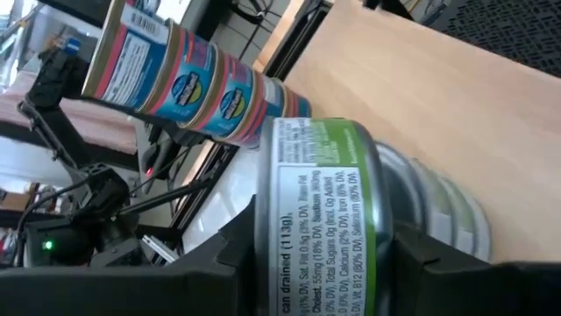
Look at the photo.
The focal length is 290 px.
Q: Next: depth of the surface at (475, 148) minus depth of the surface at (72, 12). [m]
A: -0.51
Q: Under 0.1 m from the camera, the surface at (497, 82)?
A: no
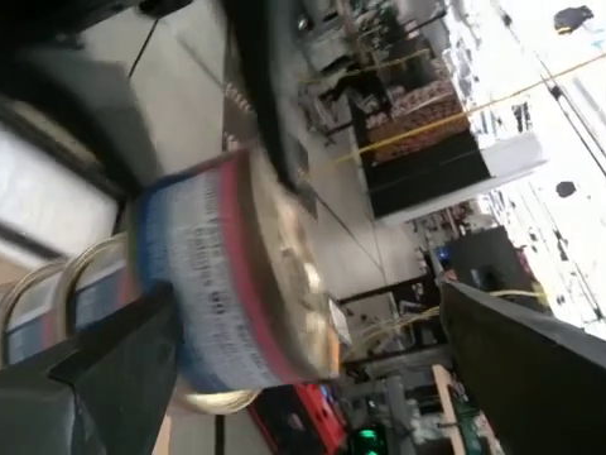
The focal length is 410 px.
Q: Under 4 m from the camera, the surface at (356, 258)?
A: no
